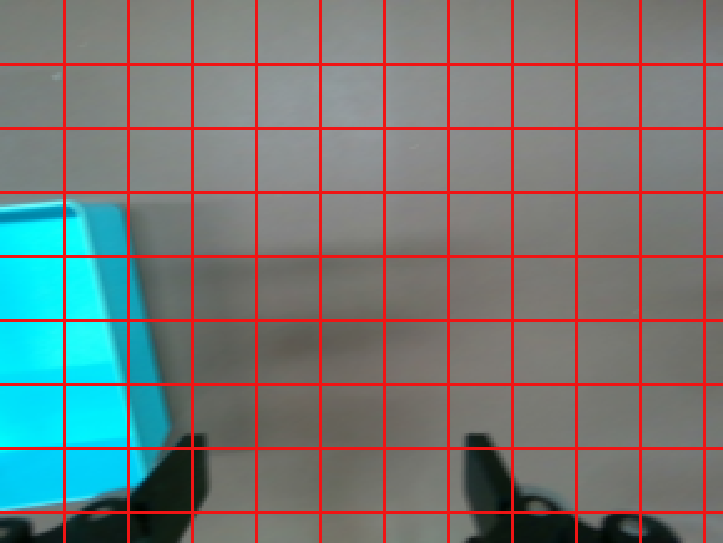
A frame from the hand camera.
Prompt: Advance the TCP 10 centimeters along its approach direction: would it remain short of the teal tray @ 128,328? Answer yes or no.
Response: yes

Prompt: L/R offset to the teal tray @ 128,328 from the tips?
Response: left by 25.2 centimeters

